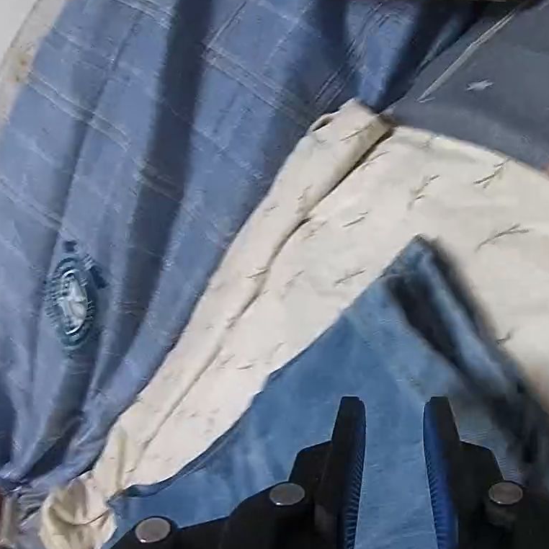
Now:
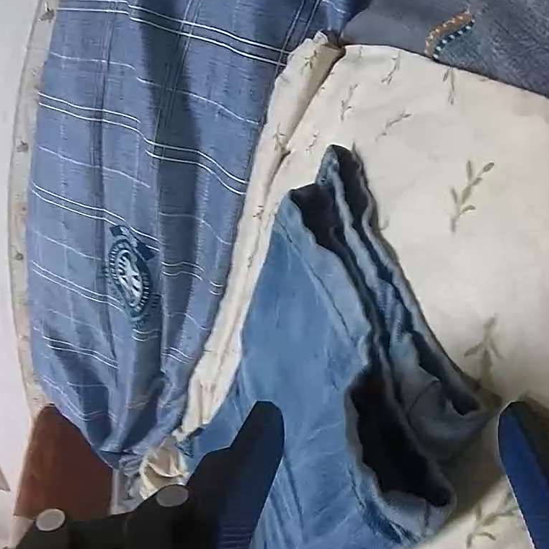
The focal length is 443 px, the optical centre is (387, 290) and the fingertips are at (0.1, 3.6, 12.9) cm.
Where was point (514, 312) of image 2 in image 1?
out of view
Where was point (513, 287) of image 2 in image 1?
out of view
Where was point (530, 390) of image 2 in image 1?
out of view
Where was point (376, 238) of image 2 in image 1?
[497, 349]
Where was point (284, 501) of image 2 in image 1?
out of view
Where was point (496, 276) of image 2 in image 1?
out of view
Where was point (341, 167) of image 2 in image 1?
[436, 263]
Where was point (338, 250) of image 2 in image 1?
[450, 354]
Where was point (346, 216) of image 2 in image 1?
[458, 320]
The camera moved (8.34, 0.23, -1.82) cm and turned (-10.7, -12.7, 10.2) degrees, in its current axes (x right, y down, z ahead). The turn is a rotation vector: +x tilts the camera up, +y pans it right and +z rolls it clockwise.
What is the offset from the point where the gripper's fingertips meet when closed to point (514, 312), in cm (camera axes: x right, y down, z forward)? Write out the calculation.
Same point in image 1: out of view, so can't triangulate
Estimated depth ≈ 11.6 cm
Right of the camera = (x - centre x) * depth / focal length = (514 - 387) * 11.6 / 443 = 3.3 cm
Down from the camera = (y - centre y) * depth / focal length = (312 - 290) * 11.6 / 443 = 0.6 cm
Offset = (right, down, depth) - fingertips = (3.3, 0.6, 11.6) - (0.1, 3.6, 12.9) = (3.2, -3.0, -1.3) cm
Between the fingers? no
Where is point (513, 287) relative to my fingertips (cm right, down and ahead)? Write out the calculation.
Same point in image 1: out of view, so can't triangulate
Estimated depth ≈ 11.7 cm
Right of the camera = (x - centre x) * depth / focal length = (513 - 387) * 11.7 / 443 = 3.3 cm
Down from the camera = (y - centre y) * depth / focal length = (287 - 290) * 11.7 / 443 = -0.1 cm
Offset = (right, down, depth) - fingertips = (3.3, -0.1, 11.7) - (0.1, 3.6, 12.9) = (3.2, -3.7, -1.2) cm
Between the fingers? no
